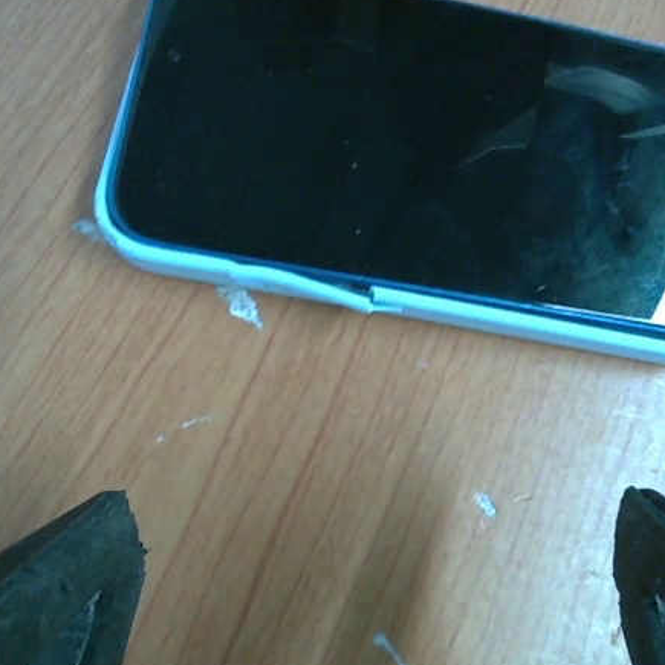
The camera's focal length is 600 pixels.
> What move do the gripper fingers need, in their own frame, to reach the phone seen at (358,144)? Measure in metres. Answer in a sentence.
The move that takes the tool tip to the phone seen at (358,144), in its own frame, is 0.004 m left, 0.049 m up and 0.067 m forward.
